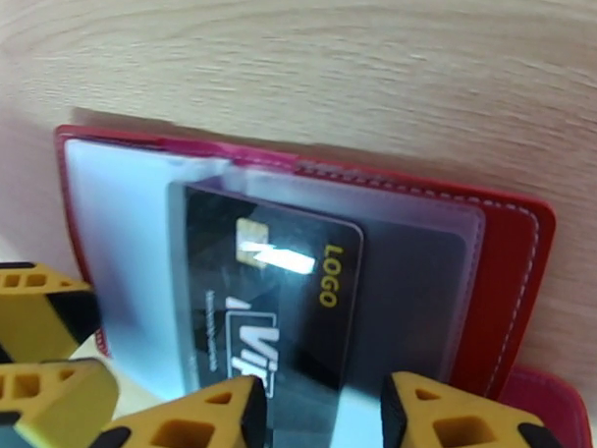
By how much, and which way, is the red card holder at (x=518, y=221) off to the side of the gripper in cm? Roughly 3.7 cm right for the red card holder at (x=518, y=221).
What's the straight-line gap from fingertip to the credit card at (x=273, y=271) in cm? Distance is 3.2 cm.
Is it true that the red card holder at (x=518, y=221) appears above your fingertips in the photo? Yes.
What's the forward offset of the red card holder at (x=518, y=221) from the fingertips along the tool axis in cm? Around 0.6 cm to go.
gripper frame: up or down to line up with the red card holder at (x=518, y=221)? For pointing at the red card holder at (x=518, y=221), the required vertical shift in the gripper frame is up.
